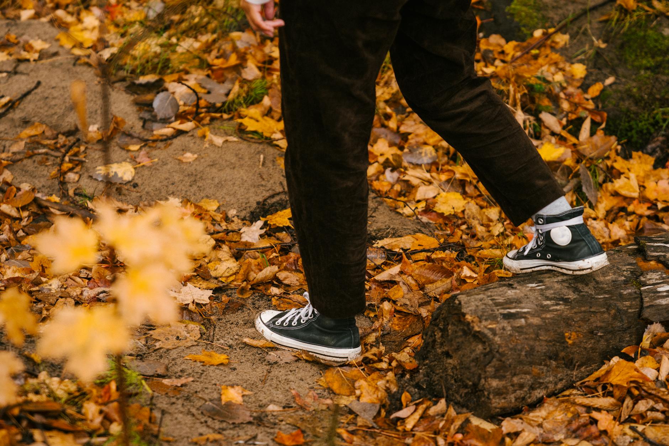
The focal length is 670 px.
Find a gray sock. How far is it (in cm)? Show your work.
Pixel: (554, 208)
Opposite edges: (532, 215), (568, 202)
Size in the image = √((568 - 532)² + (215 - 202)²) = 38 px
Real size ≈ 10.6 cm
Depth = focal length × real size / size in the image = 670 × 10.6 / 38 = 186.9 cm
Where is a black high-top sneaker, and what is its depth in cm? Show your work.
Pixel: (558, 246)
Opposite edges: (505, 256), (596, 240)
Size in the image = √((596 - 505)² + (256 - 240)²) = 92 px
Real size ≈ 25.0 cm
Depth = focal length × real size / size in the image = 670 × 25.0 / 92 = 182.1 cm
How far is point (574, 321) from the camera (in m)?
1.73
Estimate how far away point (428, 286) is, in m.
2.15
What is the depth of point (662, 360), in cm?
174.5
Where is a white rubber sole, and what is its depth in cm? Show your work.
Pixel: (556, 265)
Opposite edges: (504, 265), (608, 264)
Size in the image = √((608 - 504)² + (265 - 264)²) = 104 px
Real size ≈ 28.3 cm
Depth = focal length × real size / size in the image = 670 × 28.3 / 104 = 182.3 cm
